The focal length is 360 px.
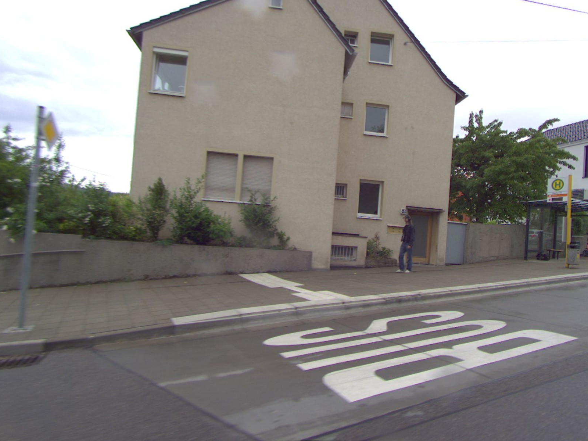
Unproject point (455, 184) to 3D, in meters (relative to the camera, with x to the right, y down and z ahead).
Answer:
(9.24, -1.99, 20.20)

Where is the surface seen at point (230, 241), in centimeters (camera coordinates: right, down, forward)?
(-199, 63, 1155)

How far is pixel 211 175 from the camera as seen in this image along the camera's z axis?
11.8 m

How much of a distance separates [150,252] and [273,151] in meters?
4.81

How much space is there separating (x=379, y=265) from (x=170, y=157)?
7.81 meters

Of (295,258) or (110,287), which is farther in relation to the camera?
(295,258)

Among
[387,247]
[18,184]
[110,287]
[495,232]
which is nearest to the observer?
[110,287]

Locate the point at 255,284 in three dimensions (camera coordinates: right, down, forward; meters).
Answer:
(-0.88, 1.44, 8.54)

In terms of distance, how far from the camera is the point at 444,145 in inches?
574

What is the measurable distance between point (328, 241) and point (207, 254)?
3899 mm

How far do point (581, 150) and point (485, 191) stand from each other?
1339 cm

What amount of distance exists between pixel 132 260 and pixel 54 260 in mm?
1623

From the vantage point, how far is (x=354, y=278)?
951 cm

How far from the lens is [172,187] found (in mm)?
11604

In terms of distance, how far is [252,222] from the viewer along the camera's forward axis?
11.1 meters

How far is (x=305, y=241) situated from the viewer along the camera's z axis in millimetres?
11785

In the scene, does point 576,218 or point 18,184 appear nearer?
point 18,184

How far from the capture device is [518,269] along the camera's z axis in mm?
11244

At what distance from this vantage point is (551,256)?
55.0ft

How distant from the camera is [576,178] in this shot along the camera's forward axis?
26.0 metres

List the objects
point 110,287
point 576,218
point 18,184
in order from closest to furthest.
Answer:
point 110,287 < point 18,184 < point 576,218

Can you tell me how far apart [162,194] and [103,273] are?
7.98ft

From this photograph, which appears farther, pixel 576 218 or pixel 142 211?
pixel 576 218
